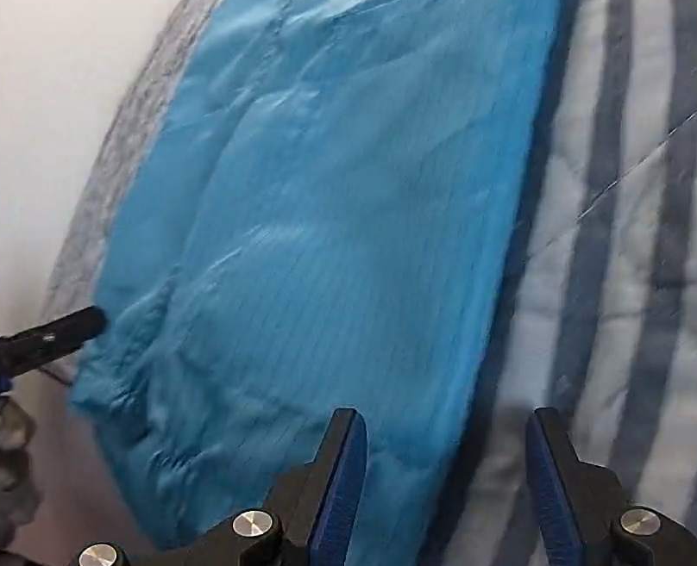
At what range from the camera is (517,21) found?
5.46 inches

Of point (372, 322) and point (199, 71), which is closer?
point (372, 322)

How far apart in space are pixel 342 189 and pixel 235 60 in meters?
0.160

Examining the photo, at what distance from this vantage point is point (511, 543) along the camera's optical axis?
10.4cm

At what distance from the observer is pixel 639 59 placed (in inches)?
4.51

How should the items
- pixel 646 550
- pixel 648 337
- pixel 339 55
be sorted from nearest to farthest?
pixel 646 550
pixel 648 337
pixel 339 55

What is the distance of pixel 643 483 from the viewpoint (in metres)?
0.083

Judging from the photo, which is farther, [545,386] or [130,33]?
[130,33]

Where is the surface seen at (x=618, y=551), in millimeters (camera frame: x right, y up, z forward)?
(40, -42, 66)

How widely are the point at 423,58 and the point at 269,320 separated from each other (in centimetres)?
9.9

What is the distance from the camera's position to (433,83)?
0.156 metres

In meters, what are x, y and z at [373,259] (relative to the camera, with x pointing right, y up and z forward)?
(0.007, 0.007, 0.150)

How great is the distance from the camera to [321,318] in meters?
0.155

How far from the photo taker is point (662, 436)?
83 mm

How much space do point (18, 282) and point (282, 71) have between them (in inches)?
19.71

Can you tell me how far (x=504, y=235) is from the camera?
0.125 meters

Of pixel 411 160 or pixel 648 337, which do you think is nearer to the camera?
pixel 648 337

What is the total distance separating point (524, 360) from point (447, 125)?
0.072 metres

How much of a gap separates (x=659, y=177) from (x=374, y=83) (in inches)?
4.28

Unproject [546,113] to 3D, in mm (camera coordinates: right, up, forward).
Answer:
(52, 46, 130)

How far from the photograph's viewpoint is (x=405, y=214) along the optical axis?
14.7cm

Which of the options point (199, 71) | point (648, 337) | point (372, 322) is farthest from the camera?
point (199, 71)

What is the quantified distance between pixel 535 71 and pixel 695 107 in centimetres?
4.6
